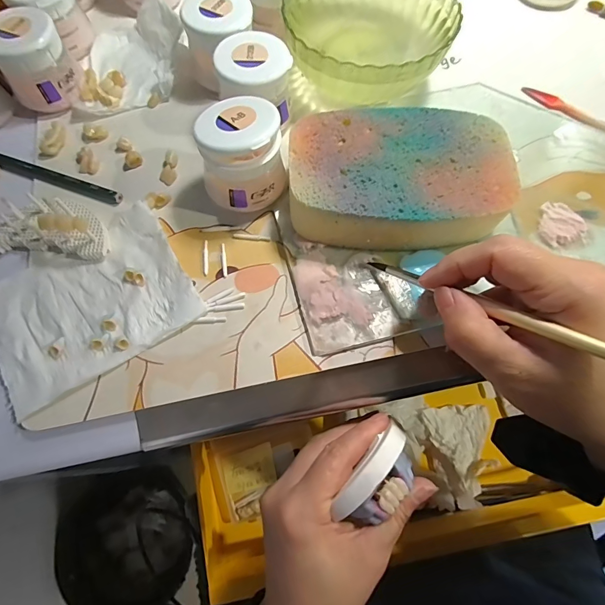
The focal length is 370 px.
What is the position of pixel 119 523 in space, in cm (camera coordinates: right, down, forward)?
(-39.6, 47.8, 76.5)

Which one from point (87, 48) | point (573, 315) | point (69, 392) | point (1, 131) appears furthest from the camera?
point (87, 48)

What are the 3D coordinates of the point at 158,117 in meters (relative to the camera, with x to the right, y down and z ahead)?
(-0.115, -0.145, 0.289)

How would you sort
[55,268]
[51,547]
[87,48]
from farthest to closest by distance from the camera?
[51,547]
[87,48]
[55,268]

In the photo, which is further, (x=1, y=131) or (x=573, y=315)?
(x=1, y=131)

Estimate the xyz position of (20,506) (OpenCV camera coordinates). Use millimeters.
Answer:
(-496, 358, 615)

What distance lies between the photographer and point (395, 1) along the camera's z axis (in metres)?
0.30

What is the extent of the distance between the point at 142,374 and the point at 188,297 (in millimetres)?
52

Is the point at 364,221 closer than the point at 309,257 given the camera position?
Yes

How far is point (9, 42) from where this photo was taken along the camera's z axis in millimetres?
243

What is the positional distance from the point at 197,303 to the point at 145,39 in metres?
0.26

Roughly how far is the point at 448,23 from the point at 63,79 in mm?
289

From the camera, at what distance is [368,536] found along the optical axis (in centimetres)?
19.7

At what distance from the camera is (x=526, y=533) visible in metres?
0.32

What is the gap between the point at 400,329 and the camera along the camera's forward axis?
22.3 centimetres

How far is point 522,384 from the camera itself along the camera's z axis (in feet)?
0.55

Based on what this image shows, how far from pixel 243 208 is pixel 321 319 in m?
0.09

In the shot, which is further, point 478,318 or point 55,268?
point 55,268

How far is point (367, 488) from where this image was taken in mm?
190

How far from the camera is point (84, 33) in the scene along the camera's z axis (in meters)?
0.30

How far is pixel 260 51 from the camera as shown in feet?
0.80

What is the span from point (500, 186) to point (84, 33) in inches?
13.66

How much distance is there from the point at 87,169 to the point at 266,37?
6.11 inches
